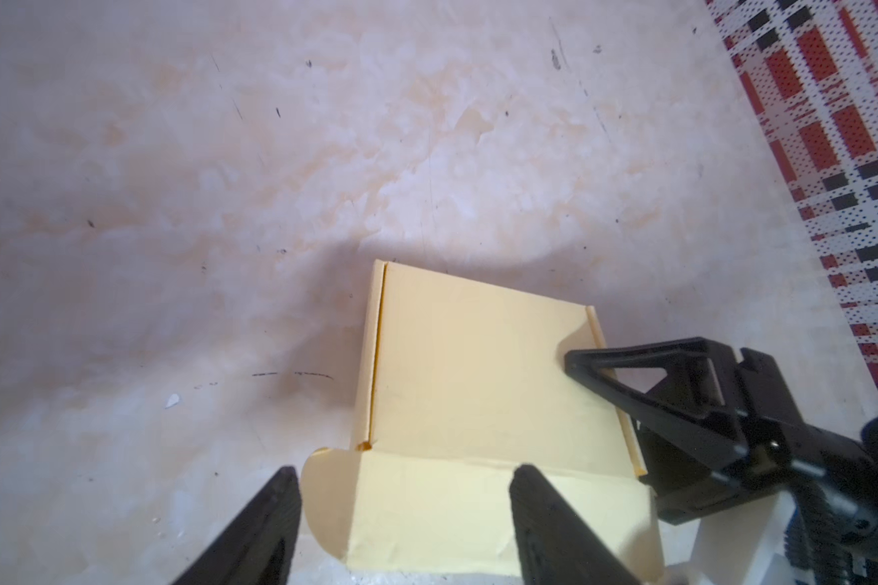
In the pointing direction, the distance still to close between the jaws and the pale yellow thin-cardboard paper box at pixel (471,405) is 70mm.
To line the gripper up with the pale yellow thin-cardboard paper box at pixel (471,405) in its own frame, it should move 35mm to the right and 39mm down.
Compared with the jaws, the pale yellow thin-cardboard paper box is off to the right.
